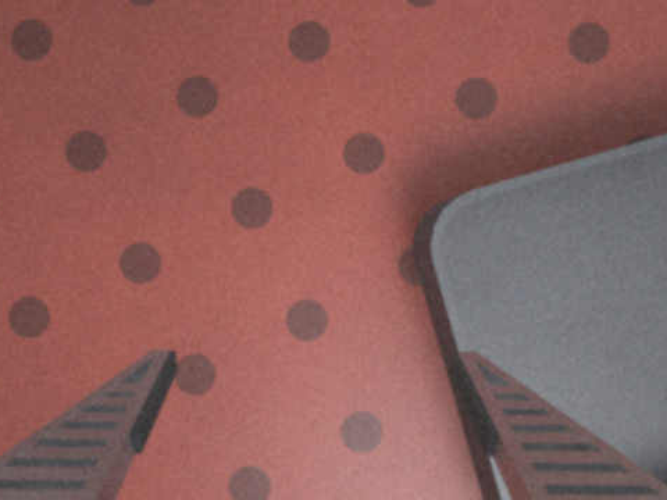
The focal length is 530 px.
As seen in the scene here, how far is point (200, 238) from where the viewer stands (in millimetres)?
241

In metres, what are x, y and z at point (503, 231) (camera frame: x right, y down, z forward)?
(0.077, -0.008, 0.245)

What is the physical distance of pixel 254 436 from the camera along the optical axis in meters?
0.242

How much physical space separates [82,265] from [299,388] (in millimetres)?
115

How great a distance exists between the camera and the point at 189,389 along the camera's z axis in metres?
0.241

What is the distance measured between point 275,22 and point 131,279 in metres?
0.136

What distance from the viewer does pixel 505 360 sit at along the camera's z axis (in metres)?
0.245

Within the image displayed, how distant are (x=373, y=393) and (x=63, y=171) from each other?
0.575 ft

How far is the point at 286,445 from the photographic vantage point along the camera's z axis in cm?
24.3

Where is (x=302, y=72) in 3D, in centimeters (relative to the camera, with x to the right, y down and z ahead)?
(-1.5, -8.1, 24.3)

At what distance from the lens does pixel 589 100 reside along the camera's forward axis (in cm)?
25.0

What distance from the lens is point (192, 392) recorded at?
241 millimetres

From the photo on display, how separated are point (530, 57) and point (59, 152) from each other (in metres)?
0.221

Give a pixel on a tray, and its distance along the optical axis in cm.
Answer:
[610, 300], 24.7 cm

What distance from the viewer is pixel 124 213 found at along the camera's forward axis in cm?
23.9
